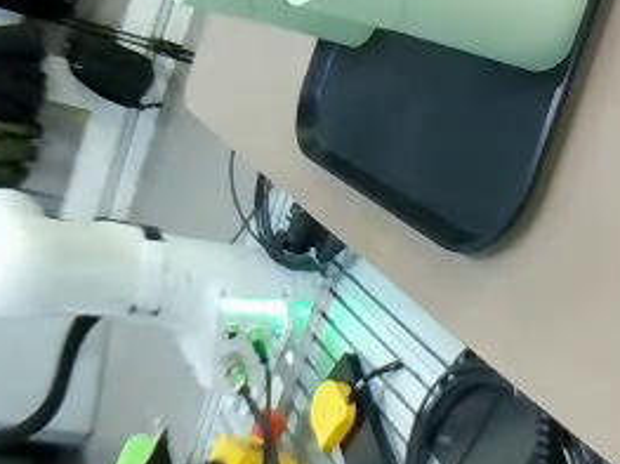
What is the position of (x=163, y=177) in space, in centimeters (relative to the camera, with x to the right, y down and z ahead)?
(-71.3, -26.0, 412.2)

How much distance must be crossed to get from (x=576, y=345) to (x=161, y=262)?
2.060 ft

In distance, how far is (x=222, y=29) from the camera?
1034 millimetres

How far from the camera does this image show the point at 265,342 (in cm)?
98.5

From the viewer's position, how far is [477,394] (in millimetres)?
701

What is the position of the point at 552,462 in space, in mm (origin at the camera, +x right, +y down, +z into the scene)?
(176, 171, 596)

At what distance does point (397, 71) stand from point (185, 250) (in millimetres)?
437

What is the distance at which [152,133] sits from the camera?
435.5cm

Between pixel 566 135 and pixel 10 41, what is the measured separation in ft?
12.441

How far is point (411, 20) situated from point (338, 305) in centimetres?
54.5

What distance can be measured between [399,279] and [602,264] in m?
0.184

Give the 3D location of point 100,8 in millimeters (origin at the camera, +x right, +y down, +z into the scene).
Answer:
(-1054, -1100, 4070)

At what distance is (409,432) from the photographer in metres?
0.782

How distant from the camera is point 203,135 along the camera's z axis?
372.7cm

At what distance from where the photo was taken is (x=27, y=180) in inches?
164.60

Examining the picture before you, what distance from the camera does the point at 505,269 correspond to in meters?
0.482

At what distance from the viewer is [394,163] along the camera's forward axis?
61.3 centimetres

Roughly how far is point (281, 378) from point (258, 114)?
306mm
